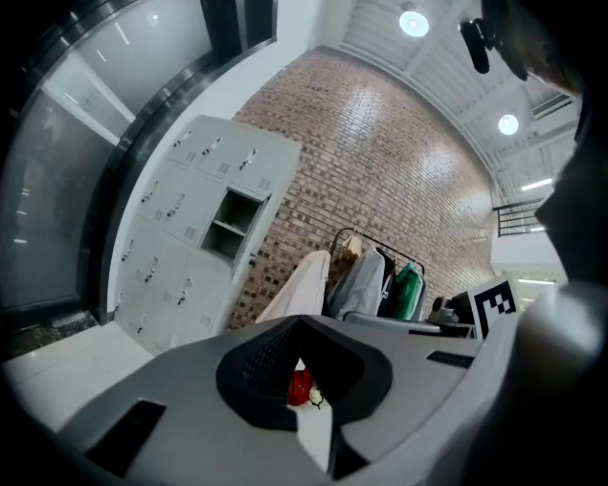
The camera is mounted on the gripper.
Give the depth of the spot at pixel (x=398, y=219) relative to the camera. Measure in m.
approximately 1.487 meters
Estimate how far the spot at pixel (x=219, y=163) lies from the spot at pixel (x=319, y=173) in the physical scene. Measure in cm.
approximately 91.0 centimeters
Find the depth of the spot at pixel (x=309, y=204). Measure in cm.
approximately 130.5 centimeters
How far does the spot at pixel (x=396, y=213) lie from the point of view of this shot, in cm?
approximately 148.6 centimeters
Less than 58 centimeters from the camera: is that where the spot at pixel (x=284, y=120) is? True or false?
false
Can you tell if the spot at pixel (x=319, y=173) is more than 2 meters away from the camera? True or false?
false
